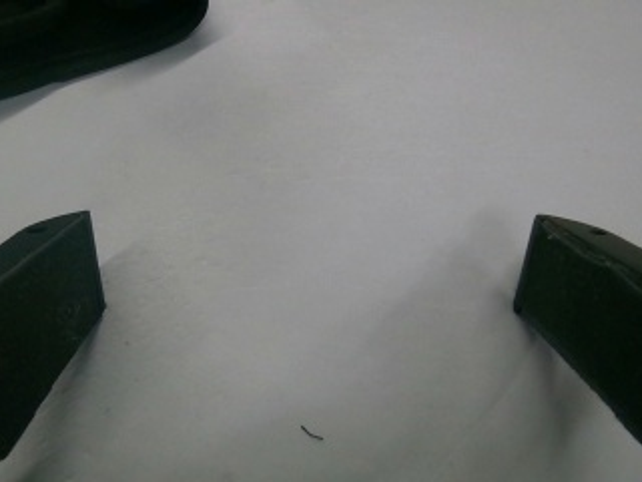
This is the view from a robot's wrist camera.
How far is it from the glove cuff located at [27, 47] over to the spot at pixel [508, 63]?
14 cm
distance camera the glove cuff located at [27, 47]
11 cm
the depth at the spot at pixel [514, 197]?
11 cm
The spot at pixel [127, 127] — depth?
11 cm
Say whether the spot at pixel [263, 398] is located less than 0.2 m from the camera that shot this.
yes
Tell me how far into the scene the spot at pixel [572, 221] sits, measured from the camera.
8 cm
